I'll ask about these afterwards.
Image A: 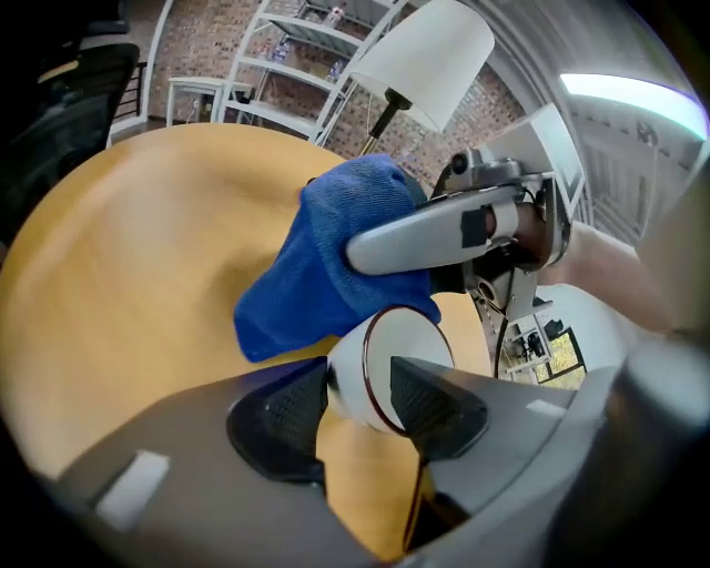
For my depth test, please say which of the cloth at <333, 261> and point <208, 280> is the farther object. point <208, 280>
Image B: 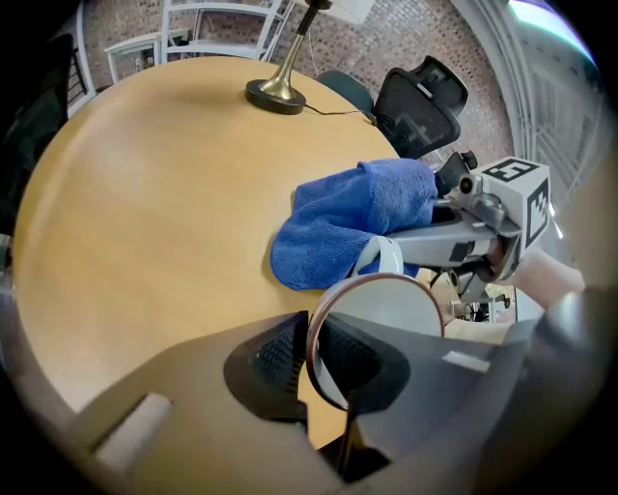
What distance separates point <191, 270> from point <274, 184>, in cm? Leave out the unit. 13.0
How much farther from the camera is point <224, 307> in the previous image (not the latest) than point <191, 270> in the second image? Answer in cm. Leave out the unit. 2.1
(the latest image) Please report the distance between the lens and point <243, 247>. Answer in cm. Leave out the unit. 13.3
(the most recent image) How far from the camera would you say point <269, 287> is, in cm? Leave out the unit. 13.2
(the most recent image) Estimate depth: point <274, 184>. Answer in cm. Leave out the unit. 16.9
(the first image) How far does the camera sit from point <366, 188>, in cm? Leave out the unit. 10.7
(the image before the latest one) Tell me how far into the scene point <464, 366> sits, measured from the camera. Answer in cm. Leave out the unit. 25.8
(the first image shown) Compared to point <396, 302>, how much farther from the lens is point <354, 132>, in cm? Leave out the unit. 142.3
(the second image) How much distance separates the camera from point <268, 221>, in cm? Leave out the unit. 15.2
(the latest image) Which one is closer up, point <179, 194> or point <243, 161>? point <179, 194>
